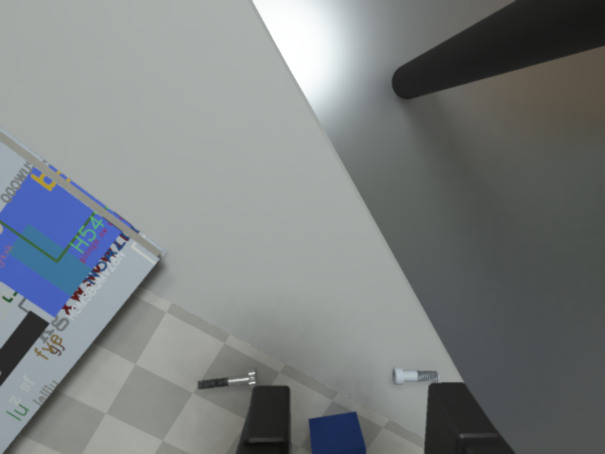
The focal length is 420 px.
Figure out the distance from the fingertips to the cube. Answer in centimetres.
Roughly 13.5 cm
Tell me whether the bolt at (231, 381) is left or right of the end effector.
Left
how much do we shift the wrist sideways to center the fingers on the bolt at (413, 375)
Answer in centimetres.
Right by 4.9 cm
